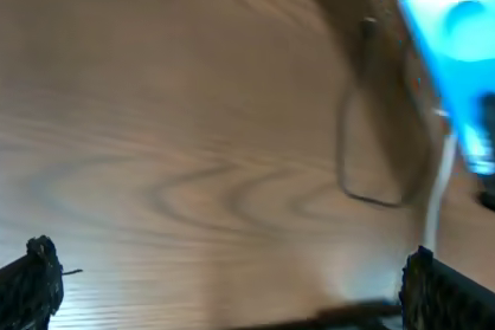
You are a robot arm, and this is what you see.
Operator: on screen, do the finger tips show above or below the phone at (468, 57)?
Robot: Below.
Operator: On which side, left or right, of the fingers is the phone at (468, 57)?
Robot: Right.
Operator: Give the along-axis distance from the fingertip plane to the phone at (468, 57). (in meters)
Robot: Approximately 0.208 m.
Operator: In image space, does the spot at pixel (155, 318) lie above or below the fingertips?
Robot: Below.
